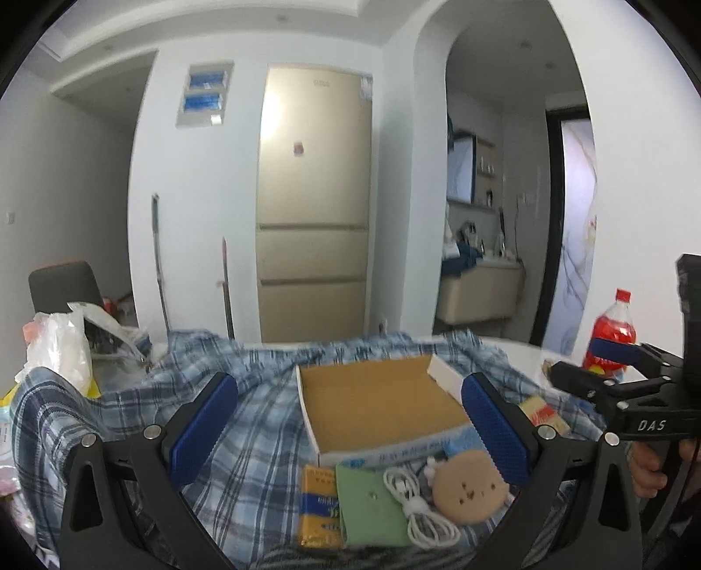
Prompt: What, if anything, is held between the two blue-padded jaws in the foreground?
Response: Nothing

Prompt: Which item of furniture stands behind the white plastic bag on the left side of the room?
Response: A dark chair

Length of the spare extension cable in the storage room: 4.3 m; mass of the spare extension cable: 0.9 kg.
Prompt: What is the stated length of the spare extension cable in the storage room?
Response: 4.3 m

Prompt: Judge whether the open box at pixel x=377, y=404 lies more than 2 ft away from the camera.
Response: Nope

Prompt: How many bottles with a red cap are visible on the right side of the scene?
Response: There is one bottle with a red cap.

